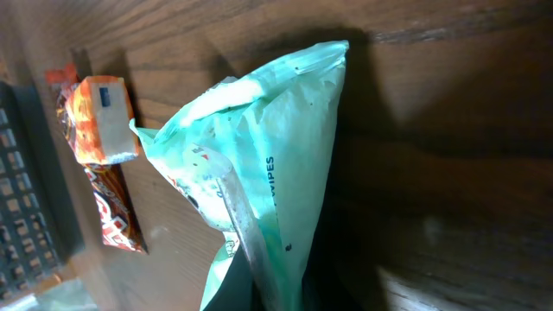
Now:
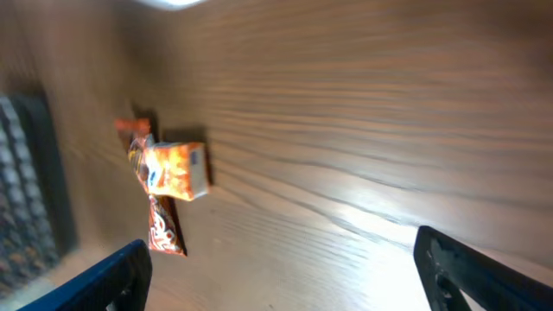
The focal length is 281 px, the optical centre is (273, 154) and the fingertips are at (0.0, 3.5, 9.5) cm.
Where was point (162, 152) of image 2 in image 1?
[72, 97]
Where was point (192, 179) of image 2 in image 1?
[101, 129]
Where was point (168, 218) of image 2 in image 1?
[116, 201]
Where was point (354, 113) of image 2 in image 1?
out of view
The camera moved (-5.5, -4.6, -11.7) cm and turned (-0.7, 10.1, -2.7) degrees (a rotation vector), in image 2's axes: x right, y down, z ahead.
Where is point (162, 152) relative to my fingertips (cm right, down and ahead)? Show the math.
Match in image 1: (72, 97)
Lens distortion: small
Without the rotation = (72, 97) rotated by (0.7, -10.1, 2.7) degrees = (-12, 72)
Shift in x = -12 - 162 = -174 px
Pixels from centre = -12 - 273 = -285 px
Depth = (focal length * move right - pixels from centre * move ahead) / shift = (281 * (-5.5) - (-285) * (-11.7)) / (-174) = (-1545.5 - 3334.5) / (-174) = -4880 / (-174) = 28.0 cm
Right of the camera = (x - centre x) * depth / focal length = (162 - 273) * 28.0 / 281 = -11.1 cm
Down from the camera = (y - centre y) * depth / focal length = (152 - 154) * 28.0 / 281 = -0.2 cm
Offset = (right, down, depth) - fingertips = (-11.1, -0.2, 28.0) - (0.0, 3.5, 9.5) = (-11.1, -3.7, 18.5) cm
Would closing now pinch that exact spot? no
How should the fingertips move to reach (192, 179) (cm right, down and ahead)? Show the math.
Match in image 1: (101, 129)
Lens distortion: small
Without the rotation = (101, 129) rotated by (0.7, -10.1, 2.7) degrees = (25, 111)
Shift in x = 25 - 192 = -167 px
Pixels from centre = 25 - 273 = -248 px
Depth = (focal length * move right - pixels from centre * move ahead) / shift = (281 * (-5.5) - (-248) * (-11.7)) / (-167) = (-1545.5 - 2901.6) / (-167) = -4447.1 / (-167) = 26.6 cm
Right of the camera = (x - centre x) * depth / focal length = (192 - 273) * 26.6 / 281 = -7.7 cm
Down from the camera = (y - centre y) * depth / focal length = (179 - 154) * 26.6 / 281 = 2.4 cm
Offset = (right, down, depth) - fingertips = (-7.7, 2.4, 26.6) - (0.0, 3.5, 9.5) = (-7.7, -1.1, 17.1) cm
Would closing now pinch that exact spot? no
